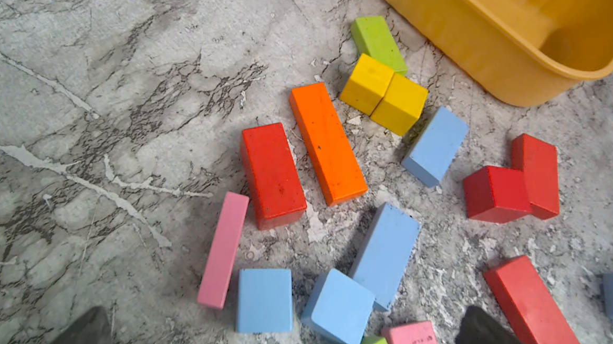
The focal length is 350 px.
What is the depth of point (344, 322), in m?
0.19
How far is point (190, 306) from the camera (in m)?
0.21
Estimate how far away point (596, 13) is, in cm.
33.5
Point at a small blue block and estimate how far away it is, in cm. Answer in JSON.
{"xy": [265, 284], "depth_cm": 19.1}
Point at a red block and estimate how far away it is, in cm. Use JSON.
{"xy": [541, 328], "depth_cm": 22.0}
